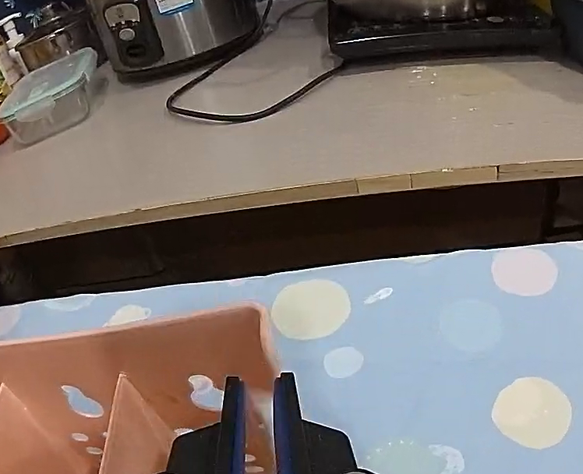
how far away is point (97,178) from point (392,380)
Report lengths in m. 0.365 m
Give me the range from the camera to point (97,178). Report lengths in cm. 47.7 cm
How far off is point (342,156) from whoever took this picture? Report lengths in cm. 40.6 cm
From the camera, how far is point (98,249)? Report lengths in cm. 51.8 cm
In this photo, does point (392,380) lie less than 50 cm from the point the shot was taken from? yes
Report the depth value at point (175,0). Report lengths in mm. 570 mm
